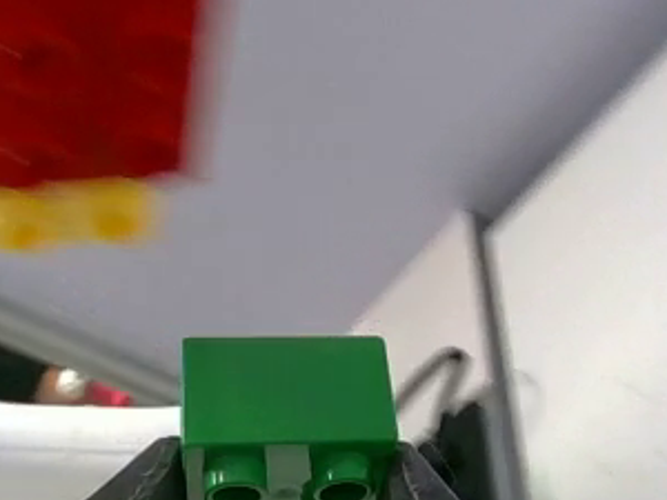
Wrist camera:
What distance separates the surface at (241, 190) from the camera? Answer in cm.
69.7 cm.
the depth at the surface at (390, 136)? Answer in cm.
66.5 cm.
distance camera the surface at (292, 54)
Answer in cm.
63.1 cm.
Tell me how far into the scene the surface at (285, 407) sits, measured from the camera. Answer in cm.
13.1 cm.
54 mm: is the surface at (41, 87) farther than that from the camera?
Yes.
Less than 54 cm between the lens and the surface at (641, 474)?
Yes.
